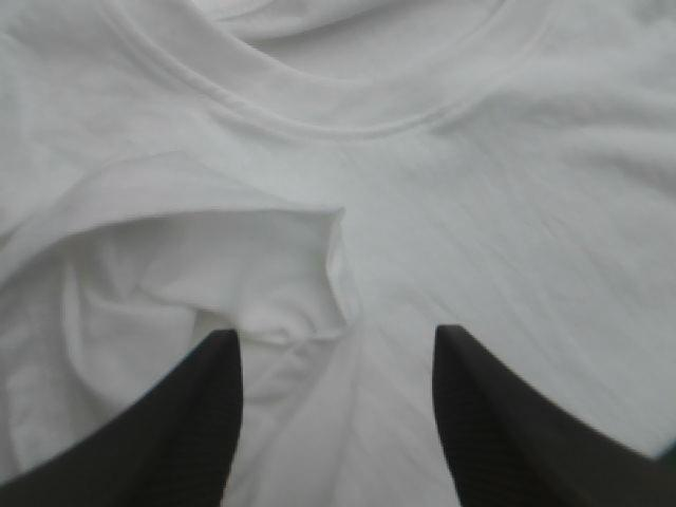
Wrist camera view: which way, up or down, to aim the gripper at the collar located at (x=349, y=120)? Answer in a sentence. It has to go up to point at the collar located at (x=349, y=120).
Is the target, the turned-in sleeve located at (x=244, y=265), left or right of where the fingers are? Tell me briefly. Left, as far as I can tell.
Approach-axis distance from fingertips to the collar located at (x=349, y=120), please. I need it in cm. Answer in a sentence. It's 11.9 cm.
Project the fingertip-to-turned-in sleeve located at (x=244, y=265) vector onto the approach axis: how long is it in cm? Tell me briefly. Estimated 8.8 cm.
